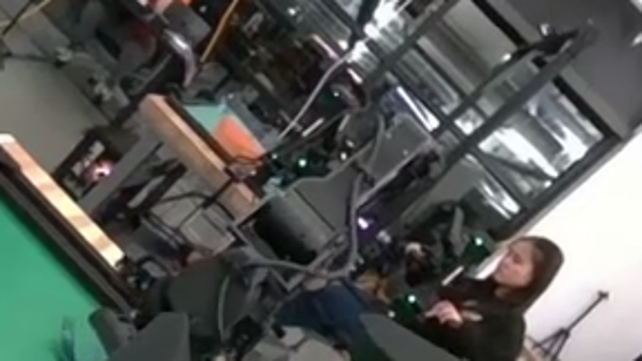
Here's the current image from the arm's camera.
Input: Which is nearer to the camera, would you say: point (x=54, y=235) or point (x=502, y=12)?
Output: point (x=54, y=235)
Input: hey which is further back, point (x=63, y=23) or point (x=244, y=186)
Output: point (x=63, y=23)
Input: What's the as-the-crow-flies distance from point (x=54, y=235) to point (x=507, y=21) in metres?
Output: 4.41
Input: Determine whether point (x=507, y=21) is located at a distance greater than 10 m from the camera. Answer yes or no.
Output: No
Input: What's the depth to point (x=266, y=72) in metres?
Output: 4.67
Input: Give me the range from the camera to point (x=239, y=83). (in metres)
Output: 4.69
